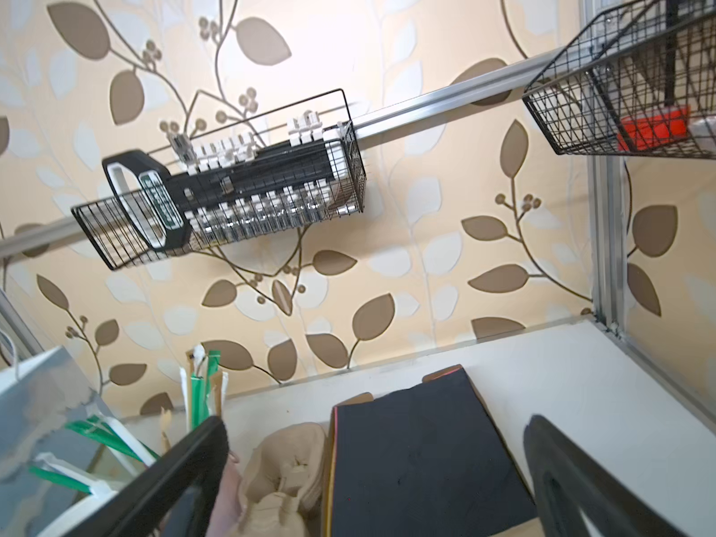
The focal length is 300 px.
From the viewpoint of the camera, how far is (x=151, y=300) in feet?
2.098

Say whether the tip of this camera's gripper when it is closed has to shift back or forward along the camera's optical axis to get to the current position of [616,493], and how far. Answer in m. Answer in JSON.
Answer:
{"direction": "back", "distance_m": 0.031}

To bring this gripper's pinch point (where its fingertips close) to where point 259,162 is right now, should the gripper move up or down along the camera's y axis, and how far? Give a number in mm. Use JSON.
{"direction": "up", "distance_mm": 169}

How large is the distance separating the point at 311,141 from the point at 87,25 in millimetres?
428

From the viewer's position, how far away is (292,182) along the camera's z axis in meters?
0.373

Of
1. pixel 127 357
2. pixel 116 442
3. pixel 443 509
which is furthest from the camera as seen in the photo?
pixel 127 357

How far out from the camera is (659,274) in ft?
1.385

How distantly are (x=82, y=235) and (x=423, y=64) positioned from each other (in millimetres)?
691

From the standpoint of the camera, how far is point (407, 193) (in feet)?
1.711

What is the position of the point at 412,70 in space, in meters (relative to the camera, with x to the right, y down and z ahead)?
(0.082, -0.275, 0.442)

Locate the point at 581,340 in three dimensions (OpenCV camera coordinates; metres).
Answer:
(0.376, 0.113, 0.495)

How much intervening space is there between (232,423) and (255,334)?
0.537ft

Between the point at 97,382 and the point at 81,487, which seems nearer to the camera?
the point at 81,487

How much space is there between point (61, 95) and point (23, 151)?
133mm

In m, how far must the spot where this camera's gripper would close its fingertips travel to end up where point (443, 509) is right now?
0.276

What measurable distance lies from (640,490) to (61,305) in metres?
1.002

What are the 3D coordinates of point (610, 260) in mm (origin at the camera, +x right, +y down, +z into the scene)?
(427, -12, 493)

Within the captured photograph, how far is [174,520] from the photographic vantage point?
8.4cm

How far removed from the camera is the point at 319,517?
34.4cm

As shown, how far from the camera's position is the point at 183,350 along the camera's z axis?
676 mm

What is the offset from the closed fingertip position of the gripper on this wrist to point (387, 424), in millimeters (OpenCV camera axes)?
(37, 148, 314)

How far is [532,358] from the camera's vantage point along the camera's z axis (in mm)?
493

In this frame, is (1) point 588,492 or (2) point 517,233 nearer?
(1) point 588,492

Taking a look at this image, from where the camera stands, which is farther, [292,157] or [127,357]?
[127,357]

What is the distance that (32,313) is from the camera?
26.99 inches

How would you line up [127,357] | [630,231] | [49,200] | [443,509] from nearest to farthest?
[443,509]
[630,231]
[49,200]
[127,357]

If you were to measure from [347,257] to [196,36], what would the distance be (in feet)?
1.294
